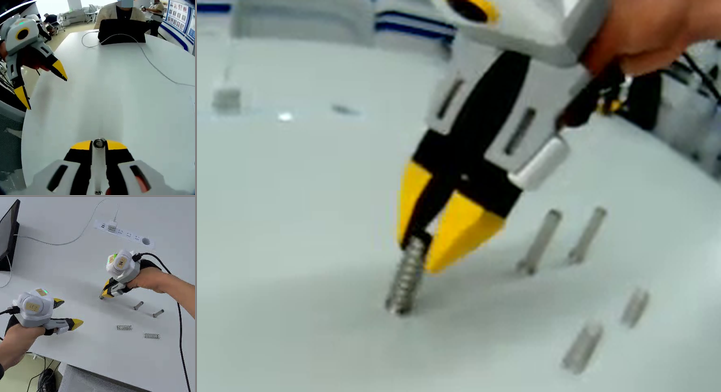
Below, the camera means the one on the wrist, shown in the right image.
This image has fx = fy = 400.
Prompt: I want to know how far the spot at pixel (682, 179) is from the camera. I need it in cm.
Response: 106.0

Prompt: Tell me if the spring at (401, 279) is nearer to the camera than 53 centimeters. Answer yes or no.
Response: Yes.

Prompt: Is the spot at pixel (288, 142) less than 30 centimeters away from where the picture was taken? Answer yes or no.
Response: No.

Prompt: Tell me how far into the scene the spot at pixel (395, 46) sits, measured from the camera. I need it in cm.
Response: 240.1

